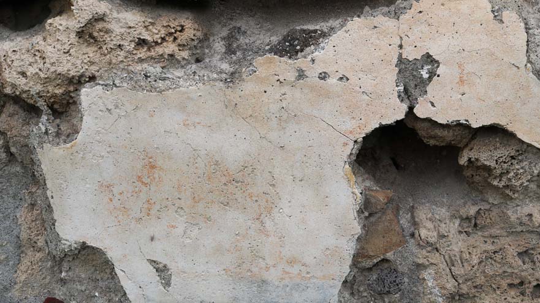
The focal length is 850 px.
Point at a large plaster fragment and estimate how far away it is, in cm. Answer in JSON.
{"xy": [230, 179], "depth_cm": 105.3}
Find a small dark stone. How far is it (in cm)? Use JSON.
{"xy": [296, 41], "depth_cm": 103.7}
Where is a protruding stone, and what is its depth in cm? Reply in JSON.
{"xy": [511, 166], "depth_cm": 104.8}
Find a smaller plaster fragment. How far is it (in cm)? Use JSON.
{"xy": [481, 68], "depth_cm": 100.6}
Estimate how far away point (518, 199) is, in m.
1.079
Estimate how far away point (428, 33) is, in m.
1.005
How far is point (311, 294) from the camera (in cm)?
109.1
